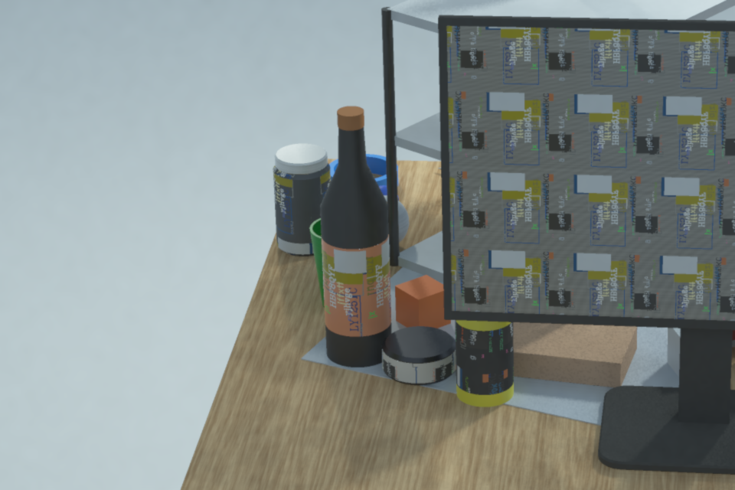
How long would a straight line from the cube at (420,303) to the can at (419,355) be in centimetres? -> 12
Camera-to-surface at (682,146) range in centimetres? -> 261
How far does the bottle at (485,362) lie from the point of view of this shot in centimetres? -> 280
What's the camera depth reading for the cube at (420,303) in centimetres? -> 297
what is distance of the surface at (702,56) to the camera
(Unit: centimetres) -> 257
